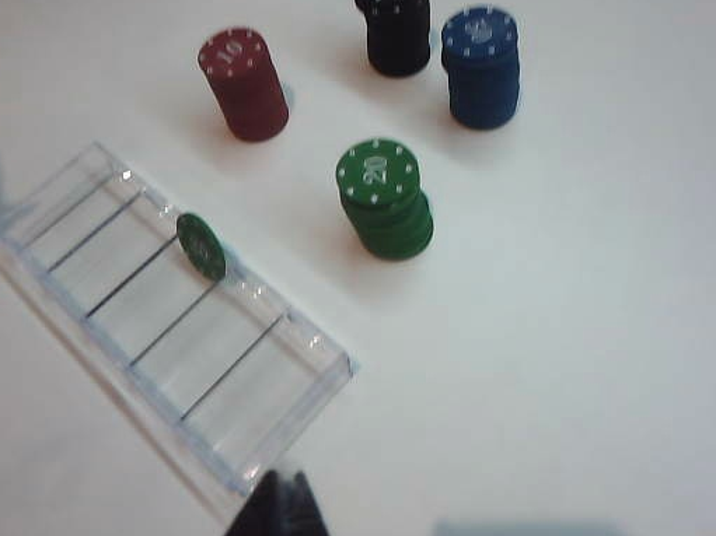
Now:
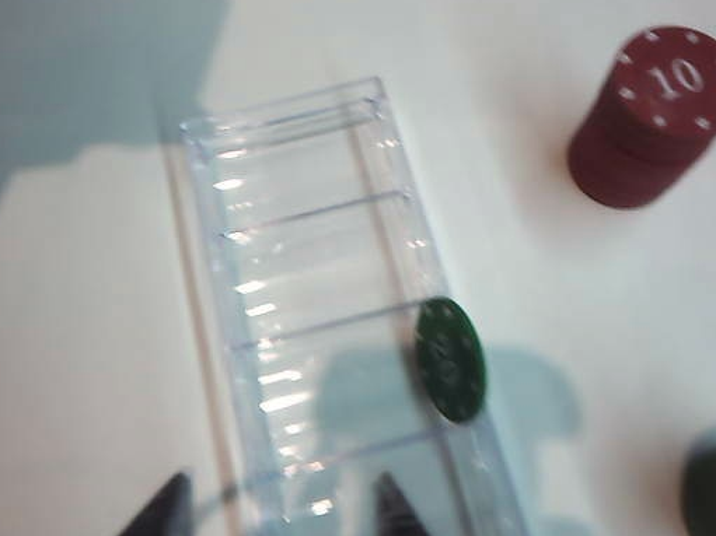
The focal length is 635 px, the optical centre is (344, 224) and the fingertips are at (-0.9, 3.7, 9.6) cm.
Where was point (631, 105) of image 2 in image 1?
[215, 74]
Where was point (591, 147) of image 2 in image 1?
[228, 111]
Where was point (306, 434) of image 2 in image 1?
[142, 336]
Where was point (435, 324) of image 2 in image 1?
[185, 234]
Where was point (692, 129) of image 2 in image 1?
[247, 67]
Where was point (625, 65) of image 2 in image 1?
[203, 60]
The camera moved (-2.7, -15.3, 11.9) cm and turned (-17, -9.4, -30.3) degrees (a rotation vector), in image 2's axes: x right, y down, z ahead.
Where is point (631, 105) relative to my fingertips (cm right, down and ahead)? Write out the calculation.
In image 1: (215, 74)
Lens distortion: small
With the camera's turn undone = (215, 74) rotated by (17, 9.4, 30.3) degrees = (464, -160)
Shift in y = -160 − 105 = -265 px
Pixels from centre = -160 − 224 = -384 px
Depth = (focal length × move down − pixels from centre × move ahead) ÷ shift = (635 × (-15.3) − (-384) × 11.9) ÷ (-265) = (-9715.5 − (-4569.6)) ÷ (-265) = -5145.9 ÷ (-265) = 19.4 cm
Right of the camera = (x − centre x) × depth ÷ focal length = (631 − 344) × 19.4 ÷ 635 = 8.8 cm
Down from the camera = (y − centre y) × depth ÷ focal length = (105 − 224) × 19.4 ÷ 635 = -3.6 cm
Offset = (right, down, depth) − fingertips = (8.8, -3.6, 19.4) − (-0.9, 3.7, 9.6) = (9.7, -7.3, 9.8) cm
Between the fingers? no
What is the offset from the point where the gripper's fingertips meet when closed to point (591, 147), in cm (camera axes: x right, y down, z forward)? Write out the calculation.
In image 1: (228, 111)
Lens distortion: small
With the camera's turn undone = (228, 111) rotated by (17, 9.4, 30.3) degrees = (455, -112)
Shift in y = -112 − 147 = -259 px
Pixels from centre = -112 − 224 = -336 px
Depth = (focal length × move down − pixels from centre × move ahead) ÷ shift = (635 × (-15.3) − (-336) × 11.9) ÷ (-259) = (-9715.5 − (-3998.4)) ÷ (-259) = -5717.1 ÷ (-259) = 22.1 cm
Right of the camera = (x − centre x) × depth ÷ focal length = (591 − 344) × 22.1 ÷ 635 = 8.6 cm
Down from the camera = (y − centre y) × depth ÷ focal length = (147 − 224) × 22.1 ÷ 635 = -2.7 cm
Offset = (right, down, depth) − fingertips = (8.6, -2.7, 22.1) − (-0.9, 3.7, 9.6) = (9.5, -6.4, 12.5) cm
Between the fingers? no
